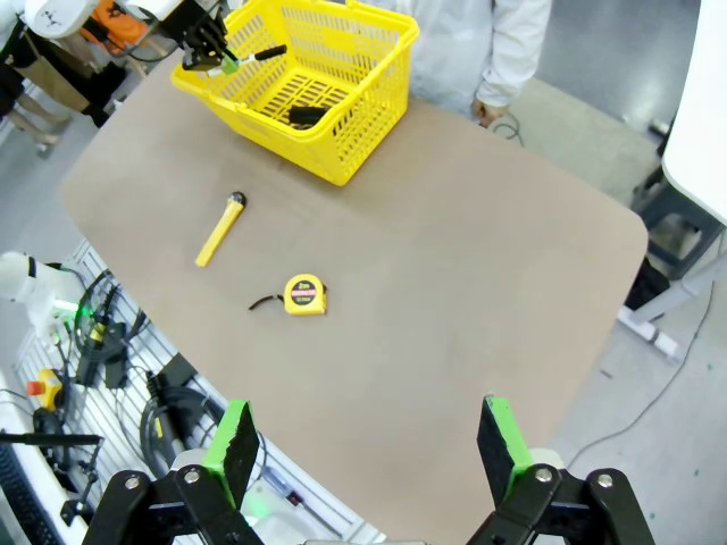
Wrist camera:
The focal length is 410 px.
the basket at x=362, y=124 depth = 57cm
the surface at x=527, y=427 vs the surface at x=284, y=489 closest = the surface at x=527, y=427
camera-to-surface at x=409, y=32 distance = 49cm
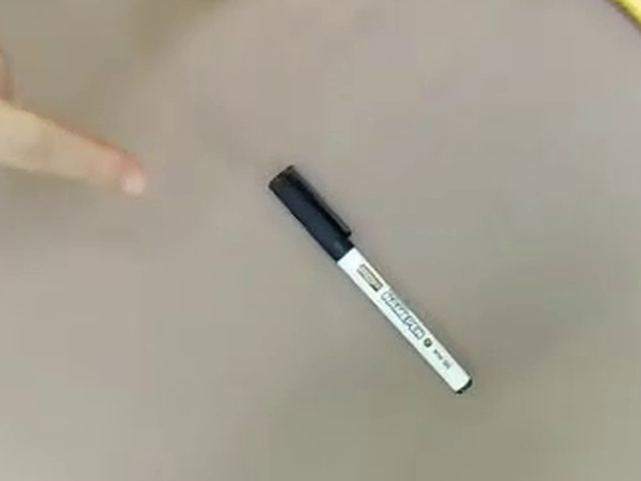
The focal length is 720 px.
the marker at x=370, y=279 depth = 34cm
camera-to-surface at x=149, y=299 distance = 37cm
